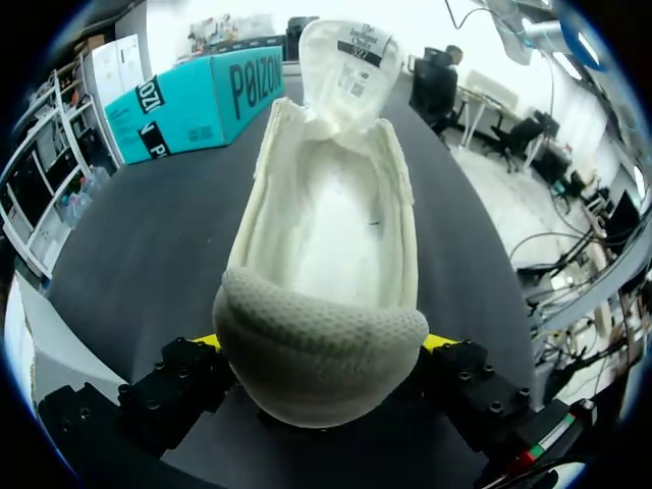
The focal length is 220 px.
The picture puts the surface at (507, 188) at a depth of 1730 mm.
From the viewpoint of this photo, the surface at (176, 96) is 198 mm away.
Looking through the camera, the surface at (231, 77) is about 234 mm away.
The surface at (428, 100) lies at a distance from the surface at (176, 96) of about 2142 mm.
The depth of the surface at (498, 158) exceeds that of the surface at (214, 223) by 2028 mm.
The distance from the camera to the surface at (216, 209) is 206 mm.
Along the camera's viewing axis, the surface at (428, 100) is 1514 mm out.
